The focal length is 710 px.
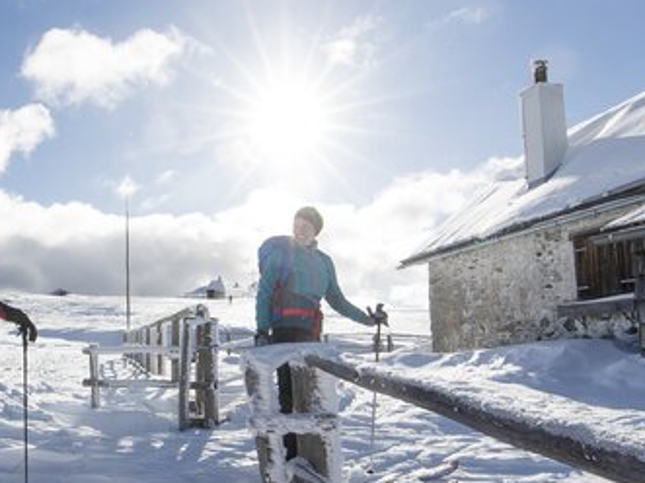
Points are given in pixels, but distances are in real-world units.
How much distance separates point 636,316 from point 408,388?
12414 mm

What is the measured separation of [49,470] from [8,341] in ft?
95.8

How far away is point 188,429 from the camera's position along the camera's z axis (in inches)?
385

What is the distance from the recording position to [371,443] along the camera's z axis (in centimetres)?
825

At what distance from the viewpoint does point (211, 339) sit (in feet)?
32.8

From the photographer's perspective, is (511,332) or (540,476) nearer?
(540,476)

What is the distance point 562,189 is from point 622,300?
2991 millimetres

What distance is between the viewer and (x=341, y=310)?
6.08 m

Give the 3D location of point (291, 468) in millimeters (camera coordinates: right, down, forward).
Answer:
(-144, 1006, 3098)

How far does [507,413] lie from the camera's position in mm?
1617

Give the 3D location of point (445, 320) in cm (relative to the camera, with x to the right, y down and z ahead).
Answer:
(312, 213, 1953)

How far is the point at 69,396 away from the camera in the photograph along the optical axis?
1324 centimetres

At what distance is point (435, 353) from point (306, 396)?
53.5 ft

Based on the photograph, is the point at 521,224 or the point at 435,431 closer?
the point at 435,431

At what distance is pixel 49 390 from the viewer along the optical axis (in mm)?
13637

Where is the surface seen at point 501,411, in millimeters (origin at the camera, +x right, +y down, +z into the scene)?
(384, 381, 1645)

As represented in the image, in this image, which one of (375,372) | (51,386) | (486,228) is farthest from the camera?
(486,228)

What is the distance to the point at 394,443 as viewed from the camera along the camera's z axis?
8121 mm

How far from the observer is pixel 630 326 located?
1365 centimetres

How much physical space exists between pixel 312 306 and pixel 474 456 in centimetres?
228

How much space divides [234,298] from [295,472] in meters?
74.3

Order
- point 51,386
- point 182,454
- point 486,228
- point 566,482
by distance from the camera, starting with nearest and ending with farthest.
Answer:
point 566,482, point 182,454, point 51,386, point 486,228

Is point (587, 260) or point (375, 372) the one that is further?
point (587, 260)
